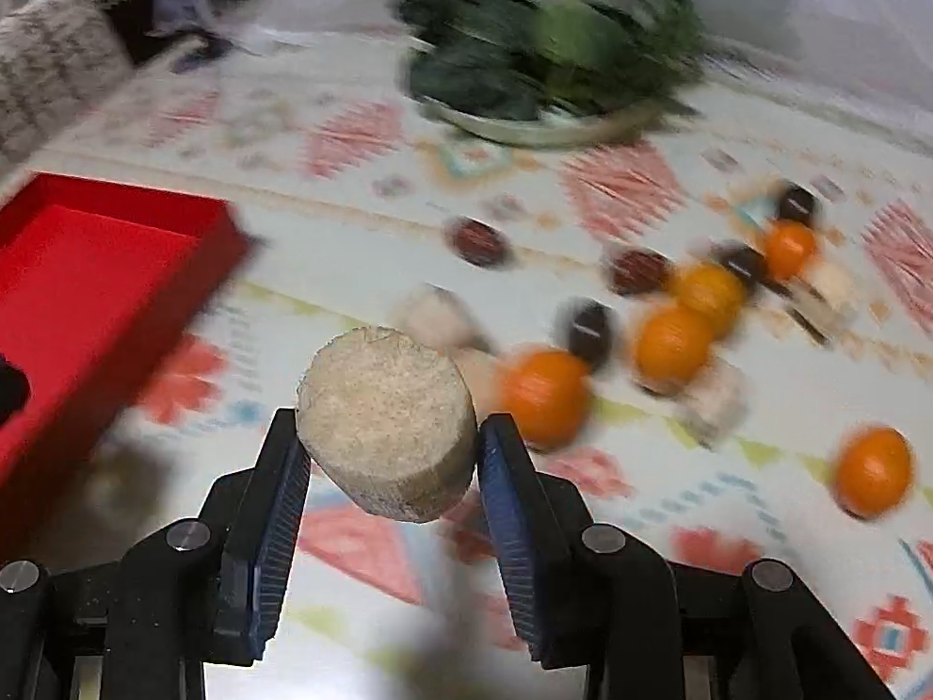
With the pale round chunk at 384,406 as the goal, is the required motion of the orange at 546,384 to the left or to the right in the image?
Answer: Left
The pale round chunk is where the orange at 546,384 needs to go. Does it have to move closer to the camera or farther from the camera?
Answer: Closer
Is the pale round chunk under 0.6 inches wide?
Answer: Nope
